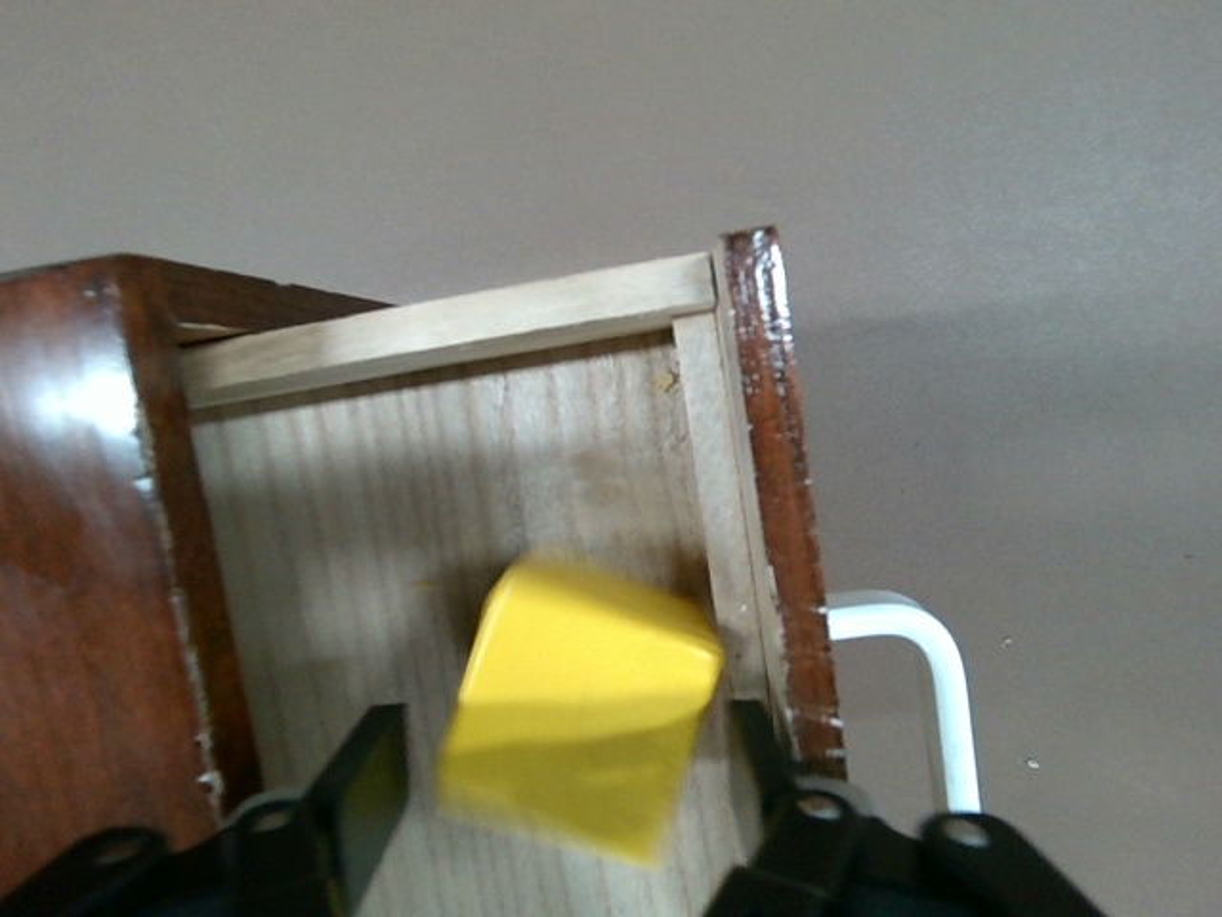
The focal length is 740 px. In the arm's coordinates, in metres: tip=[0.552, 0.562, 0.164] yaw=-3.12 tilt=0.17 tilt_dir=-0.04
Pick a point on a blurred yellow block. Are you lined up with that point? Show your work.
Blurred yellow block: at (577, 702)
Going straight down, the gripper lands at: (567, 730)
Offset right in the image ≈ 0.007 m
Offset up in the image ≈ 0.017 m
Image right, in the arm's axes = (cos(yaw), sin(yaw)) = (cos(-3.12), sin(-3.12)) = (-1.000, -0.022)
Image up, in the arm's axes = (-sin(yaw), cos(yaw)) = (0.022, -1.000)
Move = offset right * image right + offset up * image up = 0.007 * (-1.000, -0.022) + 0.017 * (0.022, -1.000) = (-0.007, -0.017) m
Goal = tip + move = (0.552, 0.562) + (-0.007, -0.017) = (0.545, 0.545) m
Length of the move = sqrt((-0.007)^2 + (-0.017)^2) = 0.018 m
Lined up (within 0.02 m)? 0.018 < 0.02, so yes
